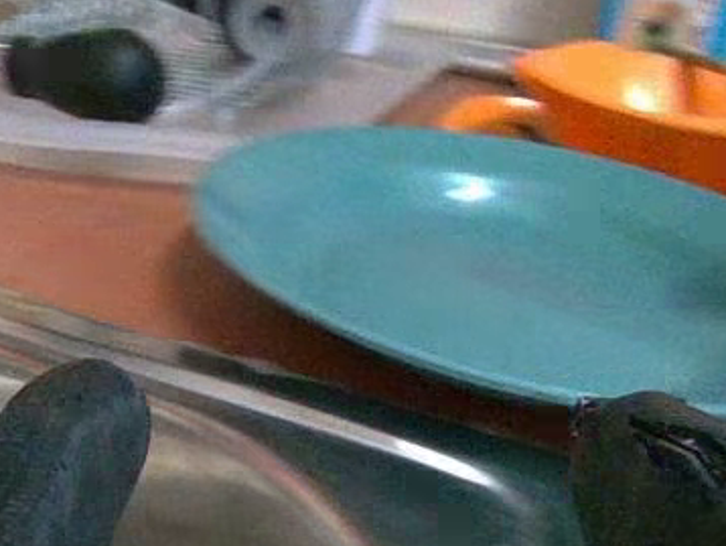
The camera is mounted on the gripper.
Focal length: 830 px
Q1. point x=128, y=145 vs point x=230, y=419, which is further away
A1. Point x=128, y=145

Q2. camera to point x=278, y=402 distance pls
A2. Around 0.225 m

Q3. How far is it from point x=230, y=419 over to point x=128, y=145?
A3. Around 0.195 m

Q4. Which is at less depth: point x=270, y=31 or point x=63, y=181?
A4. Point x=63, y=181

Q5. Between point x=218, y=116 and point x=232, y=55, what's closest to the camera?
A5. Point x=218, y=116

